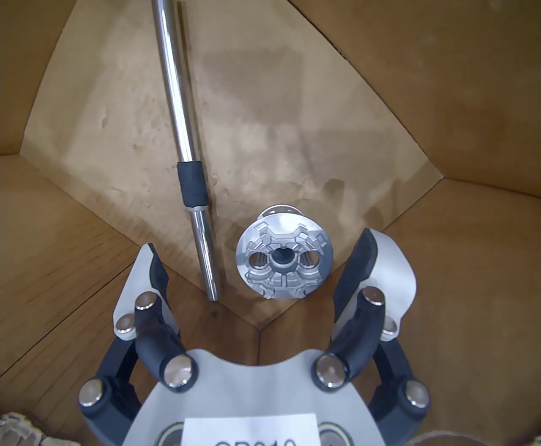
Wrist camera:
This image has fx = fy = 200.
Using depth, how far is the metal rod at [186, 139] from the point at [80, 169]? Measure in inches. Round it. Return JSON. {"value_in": 4}
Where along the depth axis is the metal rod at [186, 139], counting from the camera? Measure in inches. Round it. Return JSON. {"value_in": 6}
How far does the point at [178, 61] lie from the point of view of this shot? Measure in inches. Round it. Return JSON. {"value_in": 5}
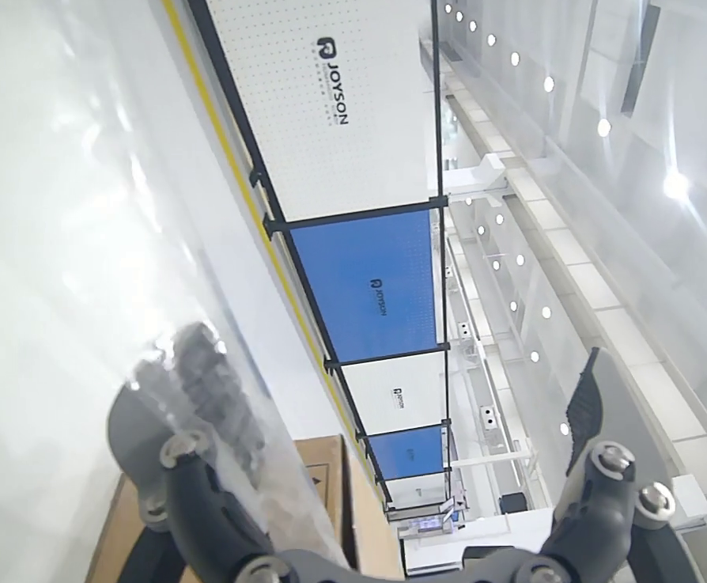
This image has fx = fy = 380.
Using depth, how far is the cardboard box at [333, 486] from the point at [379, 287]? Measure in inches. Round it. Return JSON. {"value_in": 106}
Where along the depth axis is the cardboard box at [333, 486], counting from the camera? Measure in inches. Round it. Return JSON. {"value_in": 10}
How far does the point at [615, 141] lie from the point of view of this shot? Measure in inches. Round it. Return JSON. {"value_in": 358}
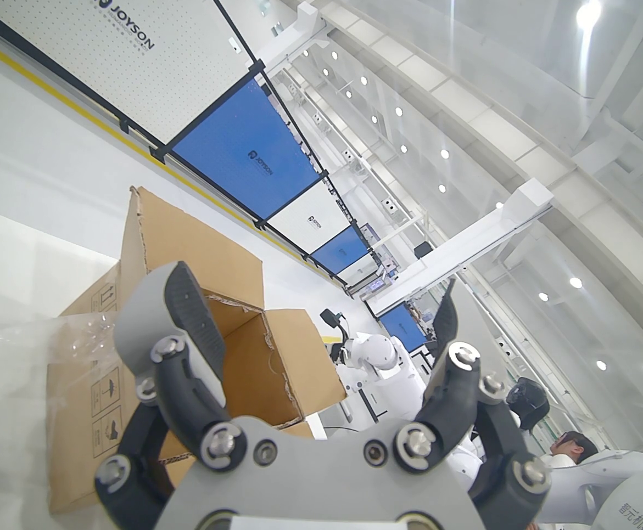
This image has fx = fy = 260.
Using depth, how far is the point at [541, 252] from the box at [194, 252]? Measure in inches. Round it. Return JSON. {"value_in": 399}
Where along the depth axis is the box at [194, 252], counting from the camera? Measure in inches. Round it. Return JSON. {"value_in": 17}
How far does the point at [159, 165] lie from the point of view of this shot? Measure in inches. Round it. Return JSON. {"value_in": 85}
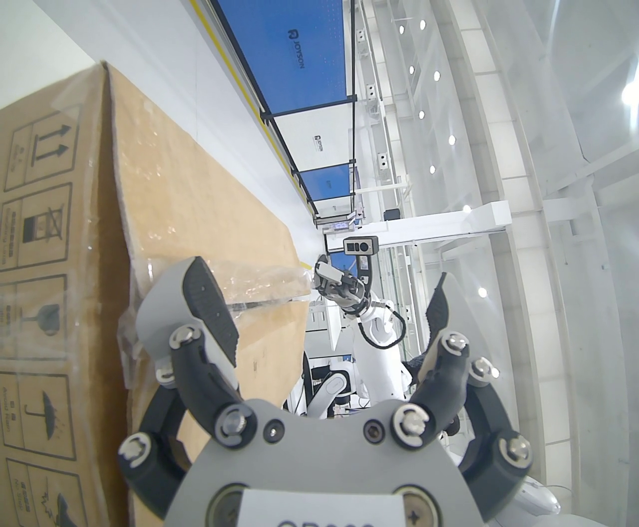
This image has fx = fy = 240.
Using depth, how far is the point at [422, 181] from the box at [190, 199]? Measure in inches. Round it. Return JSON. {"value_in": 397}
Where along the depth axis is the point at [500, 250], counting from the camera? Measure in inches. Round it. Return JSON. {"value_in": 302}
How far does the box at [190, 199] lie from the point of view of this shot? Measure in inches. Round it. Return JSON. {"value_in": 5}
